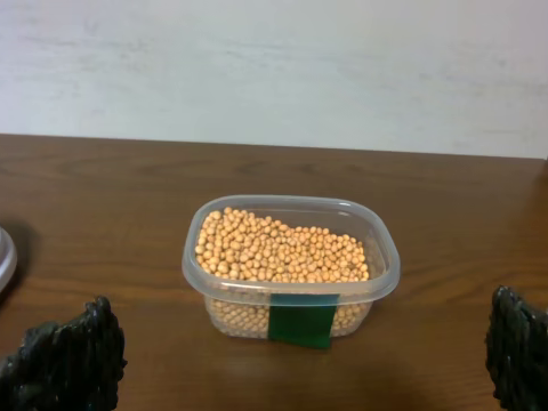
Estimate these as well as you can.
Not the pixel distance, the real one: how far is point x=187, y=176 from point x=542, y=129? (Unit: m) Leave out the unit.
0.612
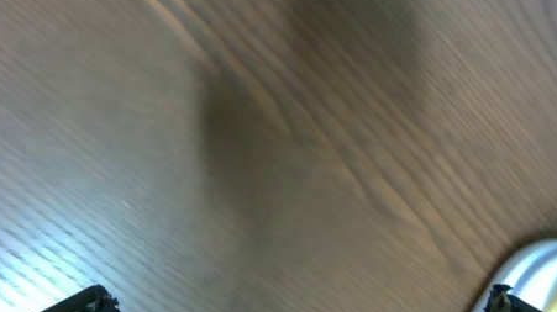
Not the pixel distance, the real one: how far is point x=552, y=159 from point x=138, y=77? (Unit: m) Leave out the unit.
0.333
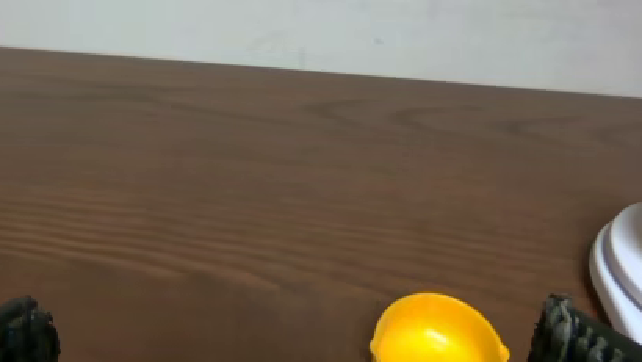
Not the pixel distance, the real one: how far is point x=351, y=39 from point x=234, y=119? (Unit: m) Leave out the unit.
0.183
